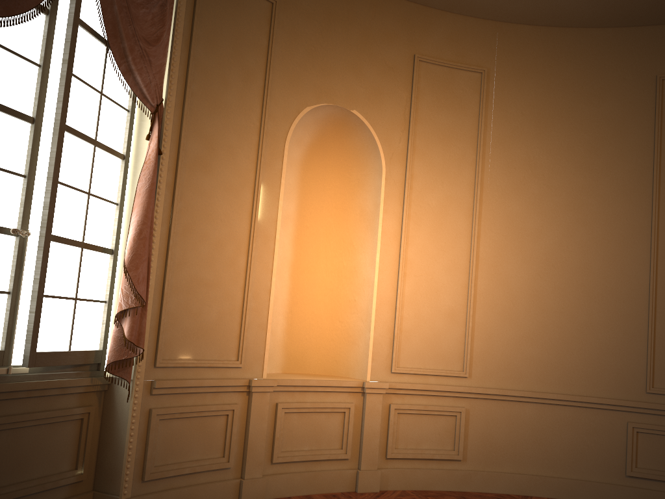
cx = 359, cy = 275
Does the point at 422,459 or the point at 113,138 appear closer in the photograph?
the point at 113,138

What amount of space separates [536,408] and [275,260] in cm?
263

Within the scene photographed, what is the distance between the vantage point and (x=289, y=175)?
16.2ft

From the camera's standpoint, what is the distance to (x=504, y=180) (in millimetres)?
5246

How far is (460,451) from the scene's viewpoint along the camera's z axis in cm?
497

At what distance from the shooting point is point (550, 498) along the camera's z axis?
4951mm

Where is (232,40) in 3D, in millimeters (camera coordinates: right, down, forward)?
(-913, -1702, 4164)

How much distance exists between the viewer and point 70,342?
335 cm

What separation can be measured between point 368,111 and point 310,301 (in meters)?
1.72

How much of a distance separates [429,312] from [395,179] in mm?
1198

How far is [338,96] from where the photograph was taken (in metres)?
4.79

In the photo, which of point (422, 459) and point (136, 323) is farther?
point (422, 459)

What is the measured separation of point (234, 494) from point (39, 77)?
2.94 metres

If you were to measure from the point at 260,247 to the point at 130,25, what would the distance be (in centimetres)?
167

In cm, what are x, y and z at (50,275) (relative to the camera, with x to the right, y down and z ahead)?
(-170, -1, 317)

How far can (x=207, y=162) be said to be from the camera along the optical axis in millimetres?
4000

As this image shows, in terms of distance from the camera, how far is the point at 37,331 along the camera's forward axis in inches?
121

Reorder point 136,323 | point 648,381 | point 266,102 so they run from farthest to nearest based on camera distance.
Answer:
point 648,381 → point 266,102 → point 136,323

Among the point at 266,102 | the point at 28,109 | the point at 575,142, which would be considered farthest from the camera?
the point at 575,142

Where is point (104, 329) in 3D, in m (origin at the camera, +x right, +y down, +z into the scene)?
(-1.61, 0.33, 3.64)

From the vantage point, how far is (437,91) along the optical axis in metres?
5.19

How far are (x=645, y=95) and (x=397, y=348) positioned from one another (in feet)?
10.5

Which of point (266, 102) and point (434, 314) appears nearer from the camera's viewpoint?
point (266, 102)
